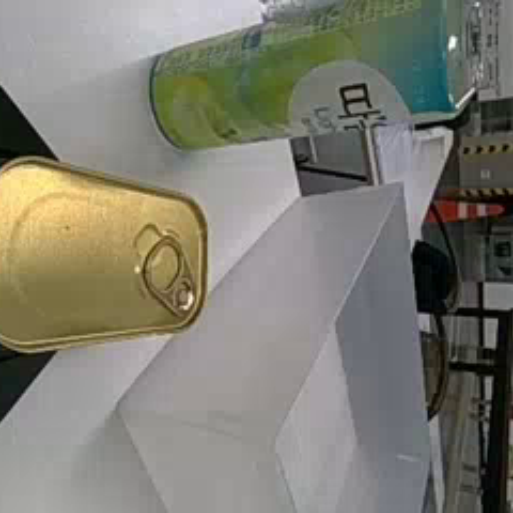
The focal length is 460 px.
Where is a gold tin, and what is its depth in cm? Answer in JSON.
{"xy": [90, 261], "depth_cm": 14.9}
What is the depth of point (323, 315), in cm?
23.7
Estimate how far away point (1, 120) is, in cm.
12.7
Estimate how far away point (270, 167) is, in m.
0.361
